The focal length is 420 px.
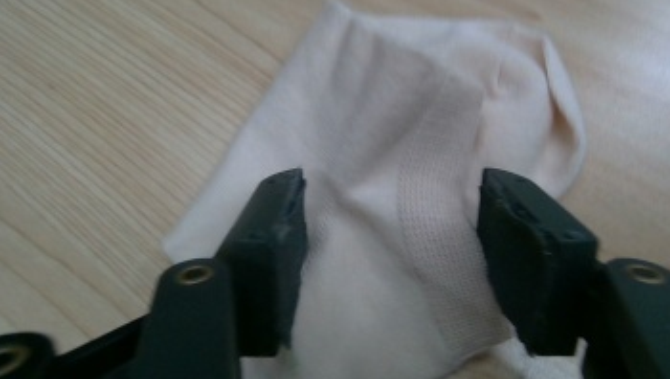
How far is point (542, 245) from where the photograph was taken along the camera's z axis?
0.065 m

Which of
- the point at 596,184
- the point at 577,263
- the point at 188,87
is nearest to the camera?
the point at 577,263

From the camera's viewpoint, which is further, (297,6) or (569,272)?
(297,6)

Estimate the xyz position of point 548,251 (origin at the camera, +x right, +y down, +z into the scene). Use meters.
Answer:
(0.034, 0.010, 0.065)

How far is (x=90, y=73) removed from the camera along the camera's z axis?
0.473 ft

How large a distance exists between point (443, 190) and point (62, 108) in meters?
0.125

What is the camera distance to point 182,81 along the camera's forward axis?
0.140 metres

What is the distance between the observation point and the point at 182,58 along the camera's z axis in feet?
0.474

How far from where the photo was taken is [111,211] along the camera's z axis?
0.121 metres

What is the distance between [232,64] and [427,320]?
0.105 m

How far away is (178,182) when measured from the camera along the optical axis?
12.4 centimetres

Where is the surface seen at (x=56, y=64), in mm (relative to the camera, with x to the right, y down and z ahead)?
(-96, -43, 147)

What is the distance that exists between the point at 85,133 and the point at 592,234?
140 mm

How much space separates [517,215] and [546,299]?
0.050 feet

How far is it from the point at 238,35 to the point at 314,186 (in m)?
0.082

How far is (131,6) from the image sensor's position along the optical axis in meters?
0.157

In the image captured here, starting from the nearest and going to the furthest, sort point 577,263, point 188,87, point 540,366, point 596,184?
point 577,263
point 540,366
point 596,184
point 188,87

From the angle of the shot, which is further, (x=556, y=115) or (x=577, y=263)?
(x=556, y=115)

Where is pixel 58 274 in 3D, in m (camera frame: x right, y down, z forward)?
(-0.073, 0.023, 0.114)

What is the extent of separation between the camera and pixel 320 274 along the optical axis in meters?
0.085

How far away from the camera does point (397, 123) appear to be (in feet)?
0.289

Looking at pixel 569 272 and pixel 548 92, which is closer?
pixel 569 272

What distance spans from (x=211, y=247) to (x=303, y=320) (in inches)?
1.05
